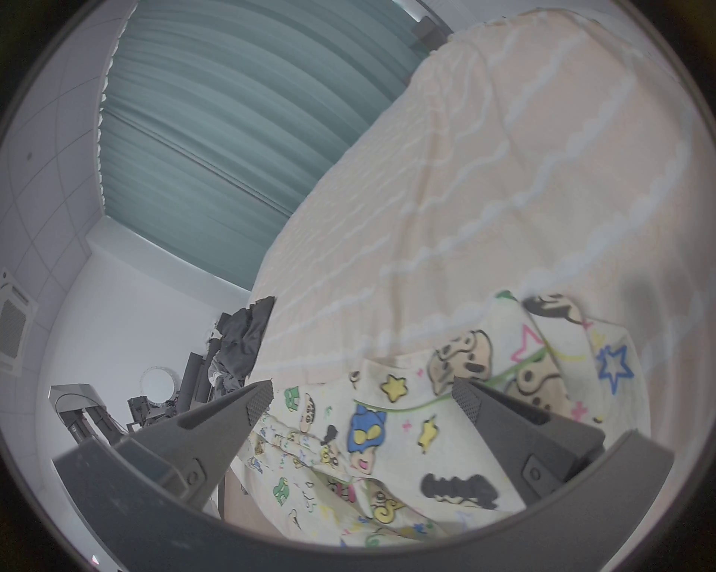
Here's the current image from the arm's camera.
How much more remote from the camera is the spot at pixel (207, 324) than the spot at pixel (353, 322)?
My estimate is 190.3 cm.
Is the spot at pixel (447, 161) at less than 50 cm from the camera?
yes
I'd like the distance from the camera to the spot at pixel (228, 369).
I'd estimate 53.9 cm.
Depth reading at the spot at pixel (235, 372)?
51.1 cm, roughly.
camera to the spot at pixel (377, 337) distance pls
I'd estimate 18.6 cm.
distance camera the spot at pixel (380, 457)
Its depth is about 11.6 cm.
